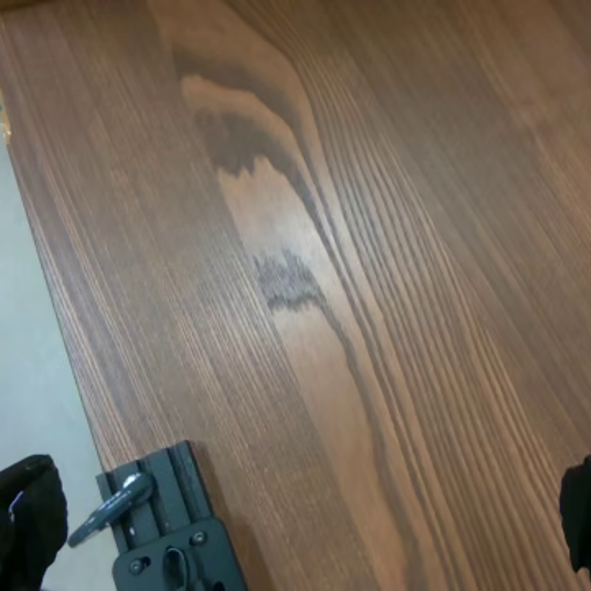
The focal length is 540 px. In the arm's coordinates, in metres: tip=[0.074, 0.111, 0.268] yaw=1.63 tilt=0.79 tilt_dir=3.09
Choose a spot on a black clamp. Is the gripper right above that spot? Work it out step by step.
Black clamp: pixel (168, 531)
Going straight down, the gripper lands at: (271, 477)
Offset right in the picture ~ -0.064 m
Offset up in the picture ~ -0.032 m
Picture right, in the arm's axes = (cos(yaw), sin(yaw)) = (cos(1.63), sin(1.63)) = (-0.059, 0.998)
Picture up, in the arm's axes = (-sin(yaw), cos(yaw)) = (-0.998, -0.059)
Move = offset right * picture right + offset up * picture up = -0.064 * (-0.059, 0.998) + (-0.032) * (-0.998, -0.059) = (0.036, -0.062) m
Target = tip + move = (0.074, 0.111) + (0.036, -0.062) = (0.110, 0.049) m
Length of the move = sqrt(0.036**2 + (-0.062)**2) = 0.072 m
Lined up (within 0.02 m)? 0.072 >= 0.02, so no
